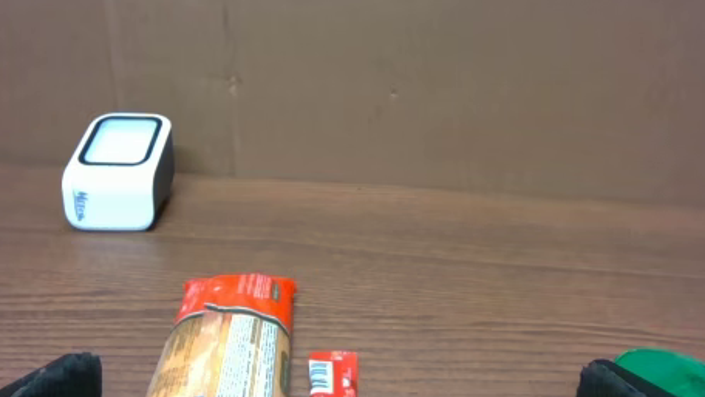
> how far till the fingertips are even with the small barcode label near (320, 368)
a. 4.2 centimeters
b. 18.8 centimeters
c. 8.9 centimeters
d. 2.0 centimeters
b. 18.8 centimeters
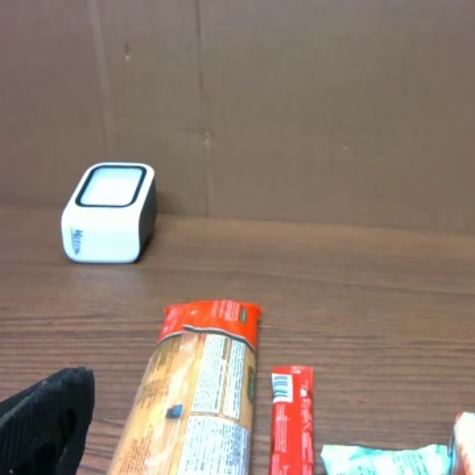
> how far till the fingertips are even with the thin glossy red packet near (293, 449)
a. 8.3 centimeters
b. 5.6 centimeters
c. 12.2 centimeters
c. 12.2 centimeters
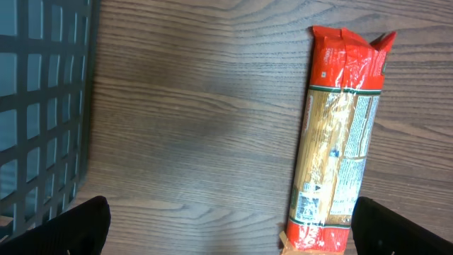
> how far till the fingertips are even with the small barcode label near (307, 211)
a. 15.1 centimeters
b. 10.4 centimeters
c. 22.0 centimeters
a. 15.1 centimeters
